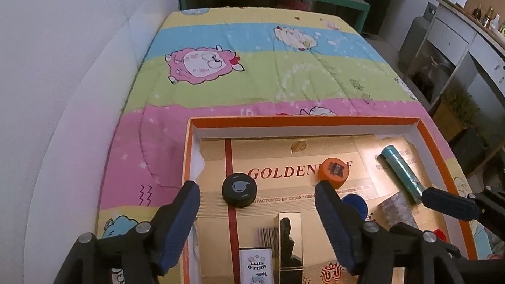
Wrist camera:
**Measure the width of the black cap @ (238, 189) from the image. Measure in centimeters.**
roughly 3.0 centimeters

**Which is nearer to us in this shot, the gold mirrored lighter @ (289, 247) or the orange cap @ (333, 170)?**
the gold mirrored lighter

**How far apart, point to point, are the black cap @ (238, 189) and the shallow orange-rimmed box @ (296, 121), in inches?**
roughly 3.6 inches

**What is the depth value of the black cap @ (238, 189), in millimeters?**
roughly 174 millimeters

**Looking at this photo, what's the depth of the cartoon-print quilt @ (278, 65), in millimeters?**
roughly 330 millimeters

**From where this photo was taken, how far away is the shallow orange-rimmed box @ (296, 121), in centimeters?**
roughly 21.8 centimeters

